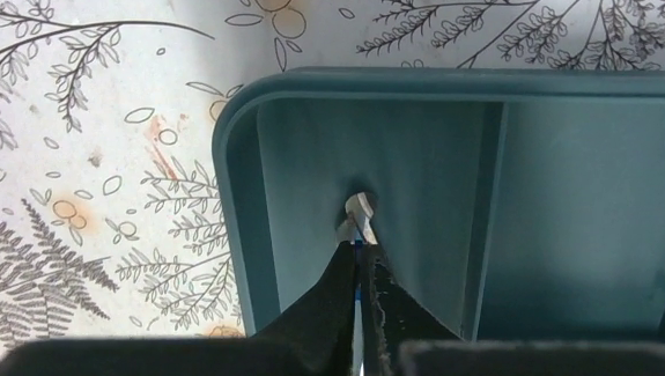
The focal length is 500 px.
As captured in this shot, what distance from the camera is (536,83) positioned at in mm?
118

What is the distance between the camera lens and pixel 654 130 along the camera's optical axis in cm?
14.6

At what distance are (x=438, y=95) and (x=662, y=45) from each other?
7.1 centimetres

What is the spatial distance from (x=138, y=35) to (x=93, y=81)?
24 mm

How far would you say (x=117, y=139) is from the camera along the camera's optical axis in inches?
6.88

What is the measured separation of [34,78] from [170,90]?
0.046m

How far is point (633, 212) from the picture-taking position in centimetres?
15.9

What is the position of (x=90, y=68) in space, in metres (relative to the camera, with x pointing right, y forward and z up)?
(-0.077, 0.163, 0.038)

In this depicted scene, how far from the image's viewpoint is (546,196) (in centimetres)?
16.1

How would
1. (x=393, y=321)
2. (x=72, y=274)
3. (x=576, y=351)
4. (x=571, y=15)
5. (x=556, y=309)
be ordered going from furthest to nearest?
(x=72, y=274), (x=556, y=309), (x=571, y=15), (x=393, y=321), (x=576, y=351)

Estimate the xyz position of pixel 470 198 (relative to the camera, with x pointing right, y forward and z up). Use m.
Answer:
(0.046, 0.166, -0.004)

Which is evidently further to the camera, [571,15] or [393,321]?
[571,15]

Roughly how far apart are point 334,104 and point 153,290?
0.112 m

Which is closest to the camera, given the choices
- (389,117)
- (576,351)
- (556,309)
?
(576,351)

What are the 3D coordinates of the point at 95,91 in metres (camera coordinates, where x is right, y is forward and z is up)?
(-0.077, 0.167, 0.031)

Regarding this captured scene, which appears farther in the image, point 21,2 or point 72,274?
point 72,274

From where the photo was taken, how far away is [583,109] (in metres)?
0.146

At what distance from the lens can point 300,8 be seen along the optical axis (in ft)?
0.477

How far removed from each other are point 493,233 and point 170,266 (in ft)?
0.406

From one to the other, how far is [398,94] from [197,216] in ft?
0.318

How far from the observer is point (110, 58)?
0.161m

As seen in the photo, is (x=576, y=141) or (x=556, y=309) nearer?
(x=576, y=141)

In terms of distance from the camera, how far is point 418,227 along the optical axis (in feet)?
0.572
